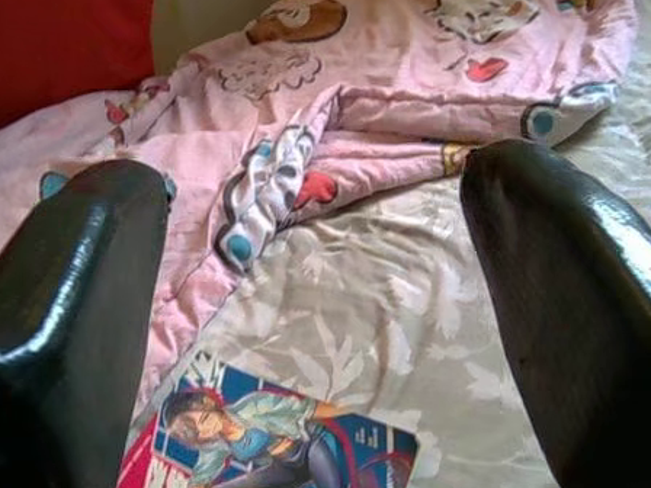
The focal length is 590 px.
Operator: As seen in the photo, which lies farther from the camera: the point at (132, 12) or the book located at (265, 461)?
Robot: The point at (132, 12).
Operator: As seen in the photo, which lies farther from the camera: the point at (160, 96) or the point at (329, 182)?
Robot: The point at (160, 96).
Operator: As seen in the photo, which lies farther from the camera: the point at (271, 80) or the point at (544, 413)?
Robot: The point at (271, 80).
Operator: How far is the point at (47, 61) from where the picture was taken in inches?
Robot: ~31 inches.
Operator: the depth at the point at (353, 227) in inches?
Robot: ~27 inches.
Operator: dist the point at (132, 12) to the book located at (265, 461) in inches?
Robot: ~27 inches.
